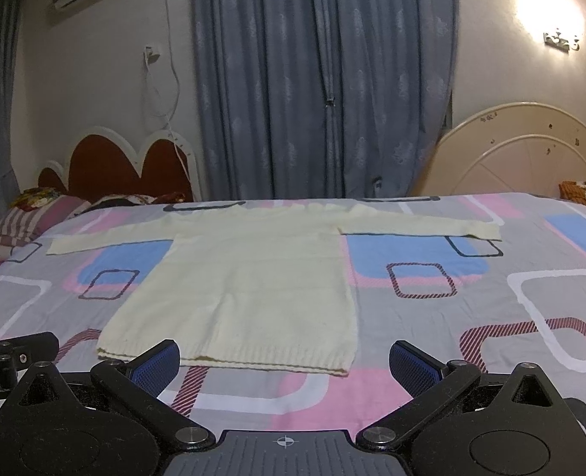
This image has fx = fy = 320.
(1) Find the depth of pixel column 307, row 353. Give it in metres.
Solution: Approximately 0.36 m.
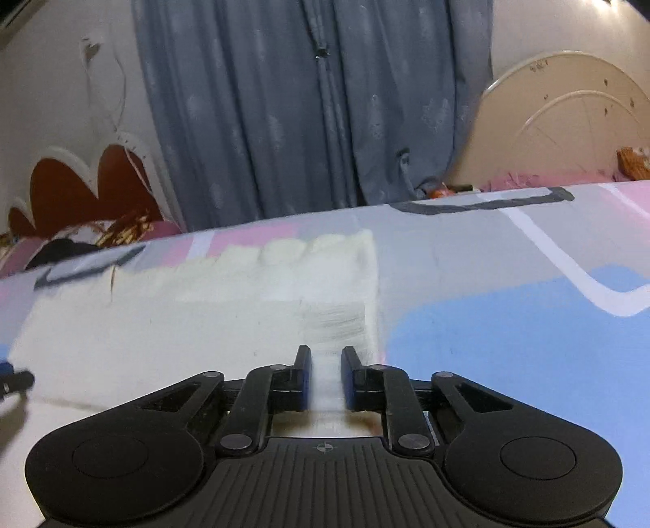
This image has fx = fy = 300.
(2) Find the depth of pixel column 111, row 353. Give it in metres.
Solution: Approximately 0.19 m.
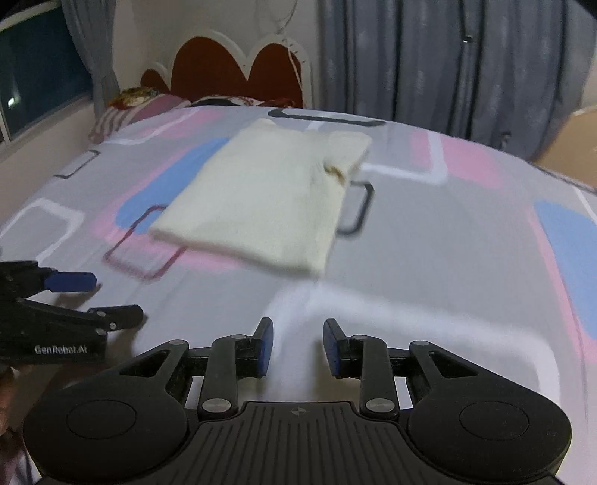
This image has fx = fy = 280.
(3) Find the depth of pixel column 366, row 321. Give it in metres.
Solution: Approximately 0.18 m.
